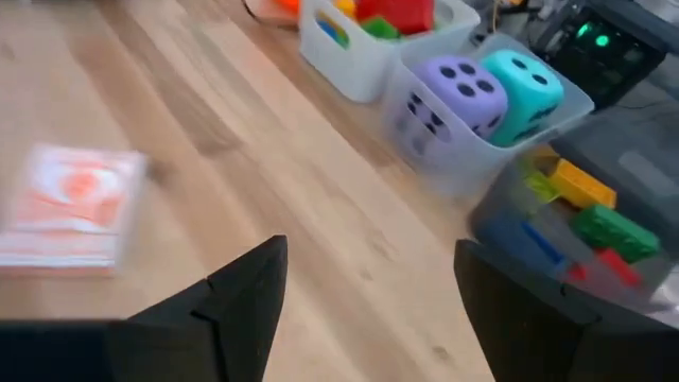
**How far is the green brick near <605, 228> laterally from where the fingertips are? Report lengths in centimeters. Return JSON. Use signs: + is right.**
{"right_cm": 24.2}

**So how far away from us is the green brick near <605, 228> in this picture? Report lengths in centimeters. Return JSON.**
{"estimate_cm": 32.6}

